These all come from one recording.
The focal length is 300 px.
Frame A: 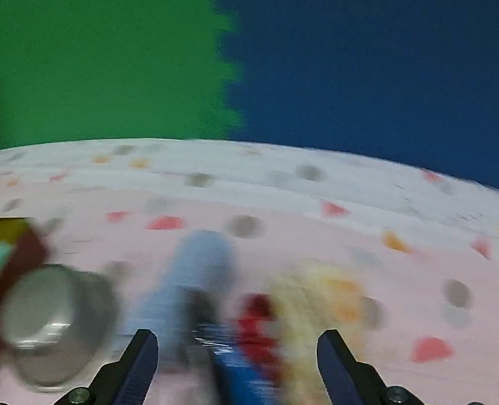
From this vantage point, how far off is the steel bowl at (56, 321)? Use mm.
approximately 180mm
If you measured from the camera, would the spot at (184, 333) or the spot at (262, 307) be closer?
the spot at (184, 333)
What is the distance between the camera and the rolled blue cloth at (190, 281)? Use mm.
approximately 194mm
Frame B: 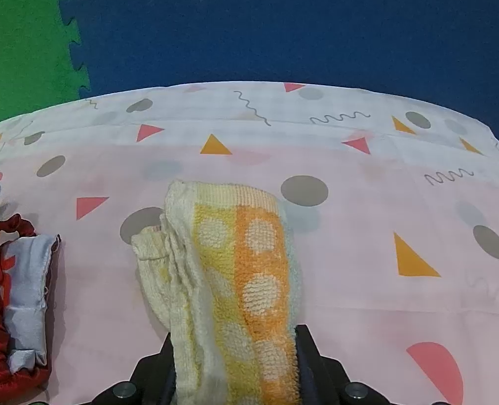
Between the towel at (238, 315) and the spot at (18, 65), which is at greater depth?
the spot at (18, 65)
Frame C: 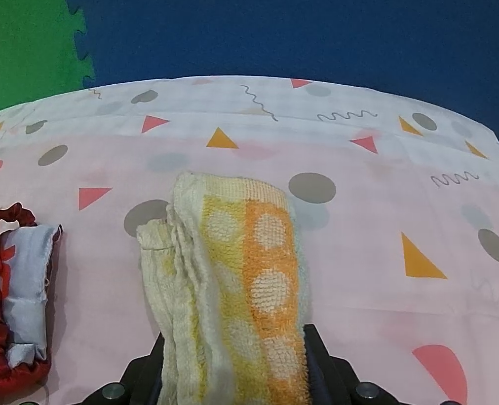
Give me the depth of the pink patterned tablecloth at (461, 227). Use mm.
approximately 172mm
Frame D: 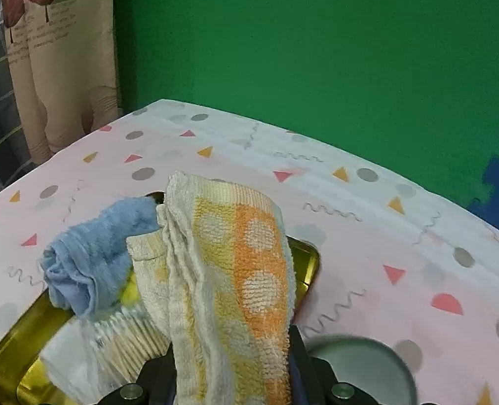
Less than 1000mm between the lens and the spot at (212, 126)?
yes
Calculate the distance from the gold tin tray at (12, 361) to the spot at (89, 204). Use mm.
approximately 223mm
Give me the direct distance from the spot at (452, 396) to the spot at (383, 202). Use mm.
approximately 240mm
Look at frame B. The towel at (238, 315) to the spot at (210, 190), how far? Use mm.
approximately 61mm
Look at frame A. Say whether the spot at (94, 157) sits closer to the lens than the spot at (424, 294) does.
no
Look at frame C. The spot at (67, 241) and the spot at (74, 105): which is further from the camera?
the spot at (74, 105)
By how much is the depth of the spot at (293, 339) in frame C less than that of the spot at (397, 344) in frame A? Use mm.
107mm
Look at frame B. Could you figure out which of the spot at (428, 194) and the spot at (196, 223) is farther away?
the spot at (428, 194)
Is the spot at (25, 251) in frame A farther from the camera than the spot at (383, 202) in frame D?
no
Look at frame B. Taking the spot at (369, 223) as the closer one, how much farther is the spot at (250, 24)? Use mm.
approximately 142mm
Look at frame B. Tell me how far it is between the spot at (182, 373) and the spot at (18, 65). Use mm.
approximately 504mm
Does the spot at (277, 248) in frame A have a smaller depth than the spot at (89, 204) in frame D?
yes
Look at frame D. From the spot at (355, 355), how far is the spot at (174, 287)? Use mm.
approximately 135mm
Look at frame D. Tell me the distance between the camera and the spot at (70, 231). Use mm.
approximately 198mm
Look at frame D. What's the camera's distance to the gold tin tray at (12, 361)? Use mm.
approximately 160mm
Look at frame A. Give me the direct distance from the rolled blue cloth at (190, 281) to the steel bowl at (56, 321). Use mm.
approximately 110mm
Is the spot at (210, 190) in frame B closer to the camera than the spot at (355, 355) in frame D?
yes
